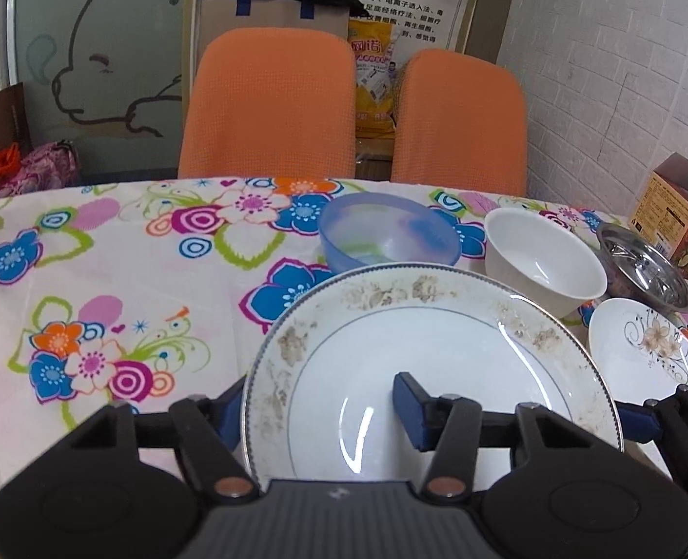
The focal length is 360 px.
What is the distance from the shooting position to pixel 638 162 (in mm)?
600

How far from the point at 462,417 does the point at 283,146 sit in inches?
28.47

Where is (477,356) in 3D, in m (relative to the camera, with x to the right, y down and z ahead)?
(0.068, 0.039, 0.174)

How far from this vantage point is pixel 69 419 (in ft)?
0.483

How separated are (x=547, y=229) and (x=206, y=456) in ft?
1.068

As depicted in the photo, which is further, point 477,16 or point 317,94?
point 477,16

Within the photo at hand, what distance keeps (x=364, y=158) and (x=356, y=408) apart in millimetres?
973

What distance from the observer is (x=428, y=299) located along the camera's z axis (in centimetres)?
18.5

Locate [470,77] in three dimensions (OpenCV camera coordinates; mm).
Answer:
(305, -493, 747)

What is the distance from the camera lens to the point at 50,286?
0.705 ft

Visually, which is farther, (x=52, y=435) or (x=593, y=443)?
(x=52, y=435)

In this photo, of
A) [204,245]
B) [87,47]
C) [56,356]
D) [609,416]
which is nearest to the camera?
[609,416]

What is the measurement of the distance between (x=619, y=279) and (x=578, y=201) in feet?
2.234

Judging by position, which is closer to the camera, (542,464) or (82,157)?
(542,464)

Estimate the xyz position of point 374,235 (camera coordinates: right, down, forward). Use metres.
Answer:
(0.025, -0.036, 0.298)

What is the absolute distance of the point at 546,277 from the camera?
300 mm

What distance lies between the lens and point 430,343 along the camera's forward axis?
0.576 ft

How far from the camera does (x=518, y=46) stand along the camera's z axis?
956mm

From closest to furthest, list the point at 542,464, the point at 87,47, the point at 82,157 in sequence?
the point at 542,464, the point at 87,47, the point at 82,157

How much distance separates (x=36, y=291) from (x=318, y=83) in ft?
2.134

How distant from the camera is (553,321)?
170mm

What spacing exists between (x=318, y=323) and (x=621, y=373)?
0.844ft

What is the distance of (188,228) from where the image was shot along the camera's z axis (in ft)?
0.945
